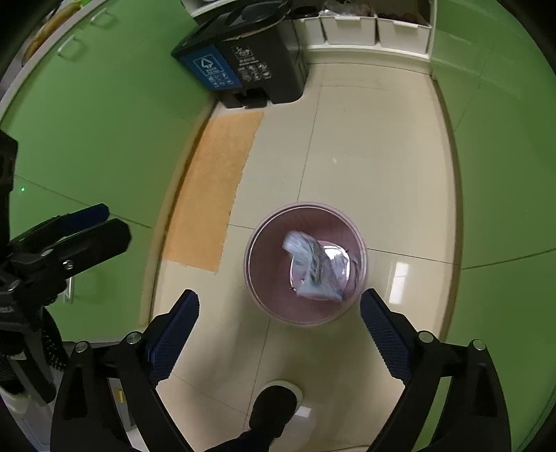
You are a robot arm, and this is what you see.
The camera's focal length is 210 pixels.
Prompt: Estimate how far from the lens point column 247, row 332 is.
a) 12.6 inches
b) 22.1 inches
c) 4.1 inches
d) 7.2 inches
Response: b) 22.1 inches

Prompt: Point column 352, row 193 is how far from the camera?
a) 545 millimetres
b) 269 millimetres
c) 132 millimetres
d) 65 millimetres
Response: a) 545 millimetres

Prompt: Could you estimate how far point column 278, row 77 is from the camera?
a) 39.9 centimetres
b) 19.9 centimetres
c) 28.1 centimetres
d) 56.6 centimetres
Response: d) 56.6 centimetres

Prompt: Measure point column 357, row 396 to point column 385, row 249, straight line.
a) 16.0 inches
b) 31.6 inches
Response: a) 16.0 inches

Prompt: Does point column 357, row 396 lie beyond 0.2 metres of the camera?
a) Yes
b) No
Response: a) Yes

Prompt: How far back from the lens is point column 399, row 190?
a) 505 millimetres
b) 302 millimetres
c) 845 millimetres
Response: a) 505 millimetres

